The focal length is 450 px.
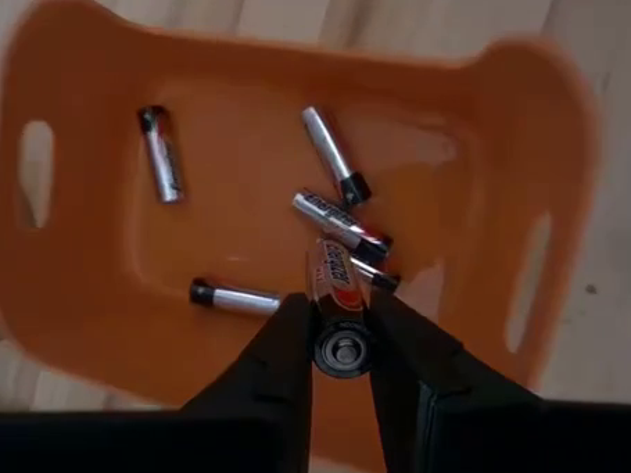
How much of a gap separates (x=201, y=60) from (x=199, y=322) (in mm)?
126

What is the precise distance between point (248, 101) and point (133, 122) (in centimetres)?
6.1

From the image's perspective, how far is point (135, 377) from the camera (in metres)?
0.17

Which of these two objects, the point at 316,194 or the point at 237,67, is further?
the point at 316,194

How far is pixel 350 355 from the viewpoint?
91mm

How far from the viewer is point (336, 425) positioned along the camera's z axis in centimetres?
17.3

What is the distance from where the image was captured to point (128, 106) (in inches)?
8.63

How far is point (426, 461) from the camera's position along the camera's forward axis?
0.06 m

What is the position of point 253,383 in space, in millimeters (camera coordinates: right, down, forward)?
(-9, 21, 64)

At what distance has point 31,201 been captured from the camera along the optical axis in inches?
7.70

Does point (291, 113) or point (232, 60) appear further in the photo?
point (291, 113)

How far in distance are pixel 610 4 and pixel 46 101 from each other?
236 mm

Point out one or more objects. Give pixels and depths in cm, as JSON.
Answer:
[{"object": "red label", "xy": [333, 267], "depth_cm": 12.2}, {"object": "orange tray", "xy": [103, 149], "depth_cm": 21.5}]

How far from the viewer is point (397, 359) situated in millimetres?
75

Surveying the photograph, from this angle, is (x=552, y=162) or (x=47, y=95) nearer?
(x=552, y=162)

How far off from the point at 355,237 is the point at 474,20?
0.11m

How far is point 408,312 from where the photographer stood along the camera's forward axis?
0.09m

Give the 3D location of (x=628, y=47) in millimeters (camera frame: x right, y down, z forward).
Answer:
(128, -77, 191)
